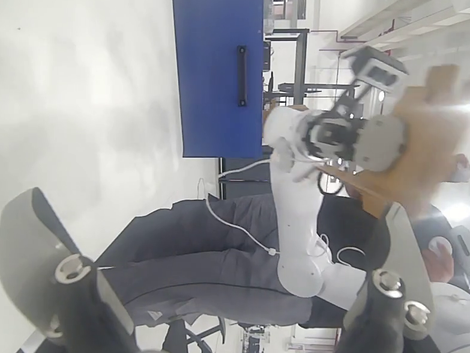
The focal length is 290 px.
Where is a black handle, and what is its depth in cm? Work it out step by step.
Position in the image: (242, 48)
Opposite edges: (241, 45), (242, 106)
Apparent size = √((242 − 241)² + (106 − 45)²) = 61 px
Actual size ≈ 13.8 cm
Depth = focal length × actual size ÷ apparent size = 290 × 13.8 ÷ 61 = 65.6 cm
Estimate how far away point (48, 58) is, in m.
0.24
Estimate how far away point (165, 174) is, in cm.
57.7
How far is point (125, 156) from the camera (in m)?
0.40
